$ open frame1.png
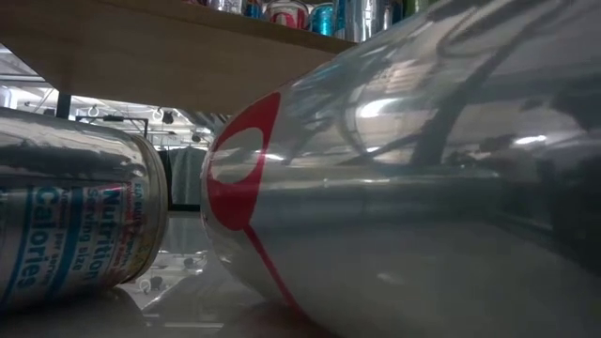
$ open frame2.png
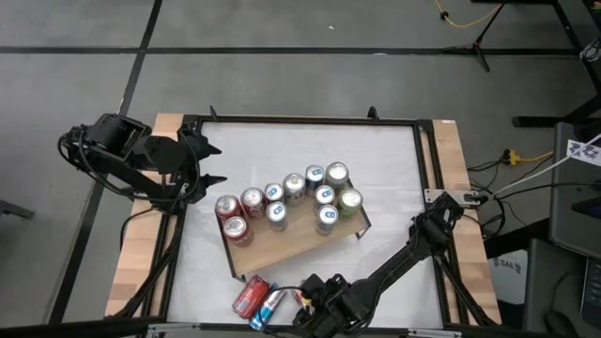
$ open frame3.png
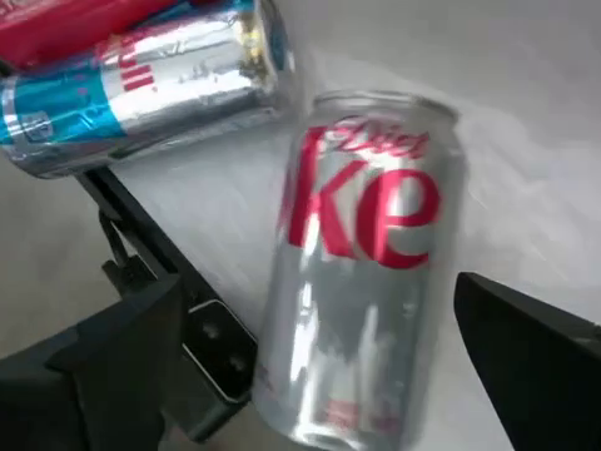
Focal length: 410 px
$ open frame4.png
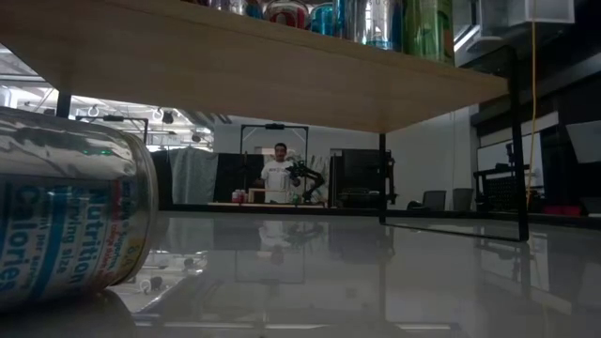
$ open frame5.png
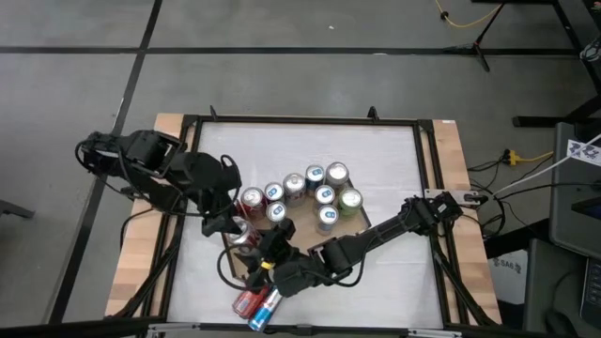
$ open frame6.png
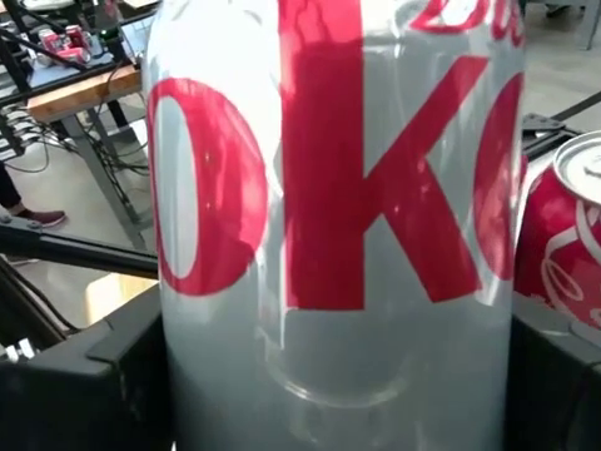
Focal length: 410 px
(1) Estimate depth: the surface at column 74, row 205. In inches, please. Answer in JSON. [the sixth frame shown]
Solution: {"result_in": 105.5}
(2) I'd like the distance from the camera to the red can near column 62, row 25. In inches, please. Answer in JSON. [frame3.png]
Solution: {"result_in": 6.6}
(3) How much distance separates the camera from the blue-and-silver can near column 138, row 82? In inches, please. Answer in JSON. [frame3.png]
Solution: {"result_in": 6.3}
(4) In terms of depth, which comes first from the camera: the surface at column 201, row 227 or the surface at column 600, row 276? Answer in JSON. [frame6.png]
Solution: {"result": "surface at column 201, row 227"}
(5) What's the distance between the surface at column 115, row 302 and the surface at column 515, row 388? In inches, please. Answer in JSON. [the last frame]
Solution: {"result_in": 22.2}
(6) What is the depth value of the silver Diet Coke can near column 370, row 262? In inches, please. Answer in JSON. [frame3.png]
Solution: {"result_in": 5.0}
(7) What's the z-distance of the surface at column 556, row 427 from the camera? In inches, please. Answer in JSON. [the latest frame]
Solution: {"result_in": 2.9}
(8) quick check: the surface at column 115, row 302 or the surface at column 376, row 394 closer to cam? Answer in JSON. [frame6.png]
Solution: {"result": "surface at column 376, row 394"}
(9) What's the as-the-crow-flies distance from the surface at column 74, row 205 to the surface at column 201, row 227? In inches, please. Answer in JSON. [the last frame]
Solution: {"result_in": 119.3}
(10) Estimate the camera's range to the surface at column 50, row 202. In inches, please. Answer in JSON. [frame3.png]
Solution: {"result_in": 9.4}
